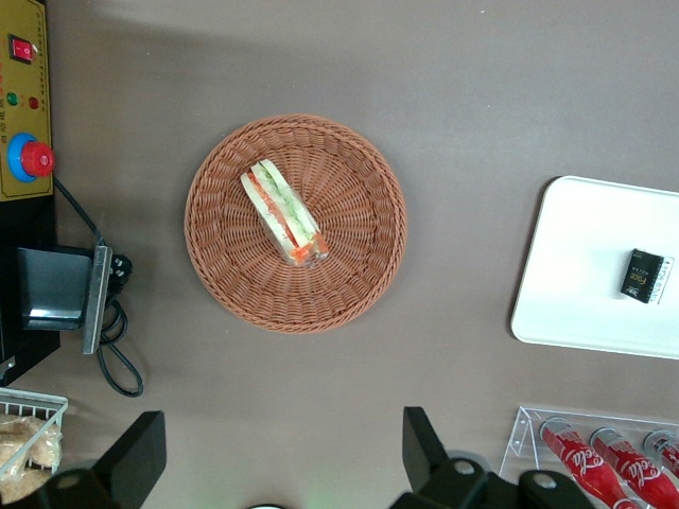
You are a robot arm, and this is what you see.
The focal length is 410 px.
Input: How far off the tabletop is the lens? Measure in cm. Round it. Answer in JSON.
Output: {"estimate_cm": 60}
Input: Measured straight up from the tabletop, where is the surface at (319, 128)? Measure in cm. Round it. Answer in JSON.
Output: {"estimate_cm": 5}
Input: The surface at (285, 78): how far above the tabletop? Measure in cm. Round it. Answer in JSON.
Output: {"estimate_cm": 0}
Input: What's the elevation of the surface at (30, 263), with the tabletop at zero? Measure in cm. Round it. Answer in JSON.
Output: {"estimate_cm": 9}
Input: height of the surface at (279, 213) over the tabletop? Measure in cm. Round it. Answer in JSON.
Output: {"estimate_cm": 10}
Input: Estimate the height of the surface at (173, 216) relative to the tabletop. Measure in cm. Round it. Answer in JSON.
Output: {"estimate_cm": 0}
